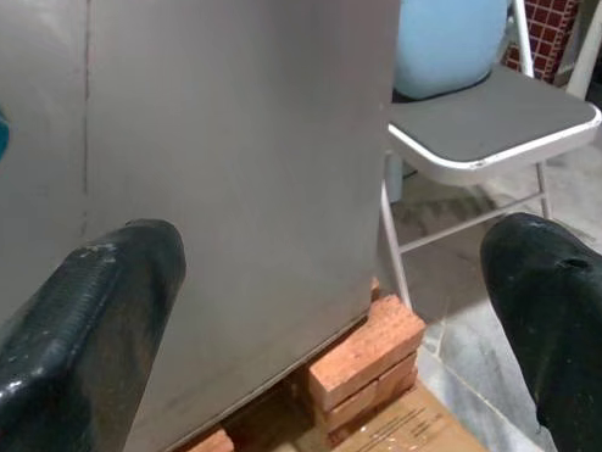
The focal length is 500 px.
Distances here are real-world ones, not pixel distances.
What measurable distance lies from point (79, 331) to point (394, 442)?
92.7 cm

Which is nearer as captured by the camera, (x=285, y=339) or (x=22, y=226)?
(x=22, y=226)

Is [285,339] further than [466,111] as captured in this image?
No

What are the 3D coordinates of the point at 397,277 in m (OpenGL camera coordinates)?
(0.198, -0.105, -1.015)

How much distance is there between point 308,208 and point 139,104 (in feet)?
0.817

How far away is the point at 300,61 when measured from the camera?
0.438m

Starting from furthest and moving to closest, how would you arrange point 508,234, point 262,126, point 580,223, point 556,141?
point 580,223 > point 556,141 > point 262,126 > point 508,234

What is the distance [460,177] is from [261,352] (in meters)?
0.431

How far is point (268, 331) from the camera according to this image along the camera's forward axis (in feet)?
2.118

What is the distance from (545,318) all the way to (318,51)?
1.337ft

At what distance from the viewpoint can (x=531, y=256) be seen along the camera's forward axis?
8.8 centimetres

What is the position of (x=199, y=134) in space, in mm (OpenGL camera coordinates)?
(-84, 75, -409)

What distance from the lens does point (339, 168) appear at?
559 millimetres

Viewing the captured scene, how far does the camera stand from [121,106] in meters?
0.351

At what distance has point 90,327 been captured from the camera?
0.209ft

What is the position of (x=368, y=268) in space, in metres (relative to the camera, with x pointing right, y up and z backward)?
(0.101, -0.064, -0.745)

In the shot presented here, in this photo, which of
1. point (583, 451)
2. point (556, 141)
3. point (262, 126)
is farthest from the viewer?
point (556, 141)

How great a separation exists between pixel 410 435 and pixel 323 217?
0.523 metres

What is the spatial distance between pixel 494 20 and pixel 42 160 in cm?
90.1

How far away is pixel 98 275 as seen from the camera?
7.0cm

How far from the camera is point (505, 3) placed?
954mm

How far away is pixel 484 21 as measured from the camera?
0.944 metres

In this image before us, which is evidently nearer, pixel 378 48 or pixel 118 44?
pixel 118 44
